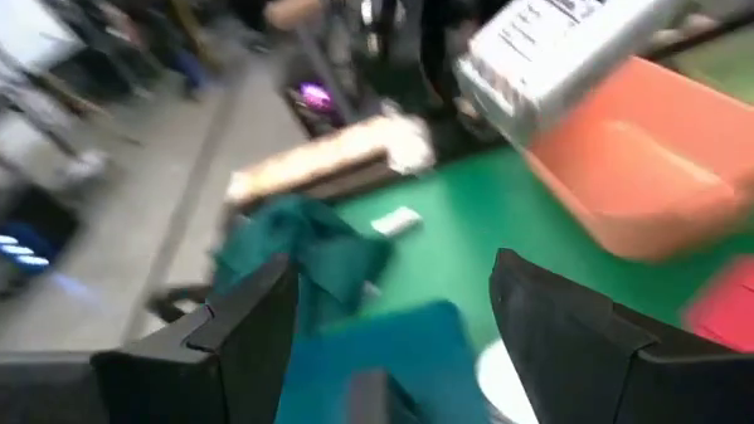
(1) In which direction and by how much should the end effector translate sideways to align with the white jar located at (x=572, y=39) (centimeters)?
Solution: 7.2cm right, roughly.
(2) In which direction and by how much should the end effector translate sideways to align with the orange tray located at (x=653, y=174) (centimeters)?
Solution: 28.8cm right, roughly.
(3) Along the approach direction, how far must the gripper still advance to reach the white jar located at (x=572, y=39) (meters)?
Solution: 0.070m more.
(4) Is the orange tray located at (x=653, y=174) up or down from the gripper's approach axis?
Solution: Go down.
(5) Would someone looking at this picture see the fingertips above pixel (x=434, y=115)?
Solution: No.
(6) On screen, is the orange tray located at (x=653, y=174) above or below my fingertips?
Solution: The orange tray located at (x=653, y=174) appears above the fingertips in the image.
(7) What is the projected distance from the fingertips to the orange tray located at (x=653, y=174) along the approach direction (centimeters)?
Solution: Looks like 29.3cm.
